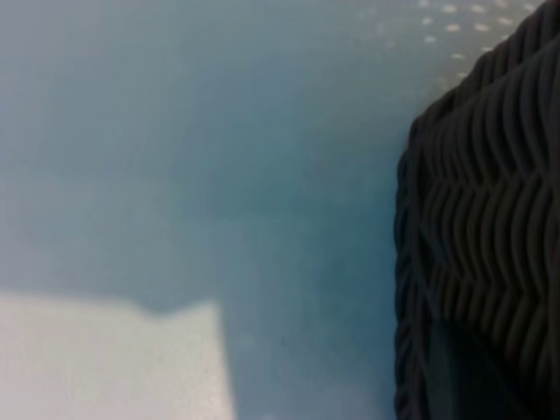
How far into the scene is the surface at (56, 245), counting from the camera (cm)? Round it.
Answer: About 11 centimeters.
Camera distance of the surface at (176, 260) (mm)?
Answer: About 124 millimeters.
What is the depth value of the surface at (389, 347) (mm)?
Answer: About 151 millimeters.
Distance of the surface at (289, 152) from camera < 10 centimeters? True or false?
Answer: False.
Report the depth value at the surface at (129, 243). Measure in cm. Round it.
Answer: About 12 centimeters.
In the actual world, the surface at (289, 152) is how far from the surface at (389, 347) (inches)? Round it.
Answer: About 3 inches.
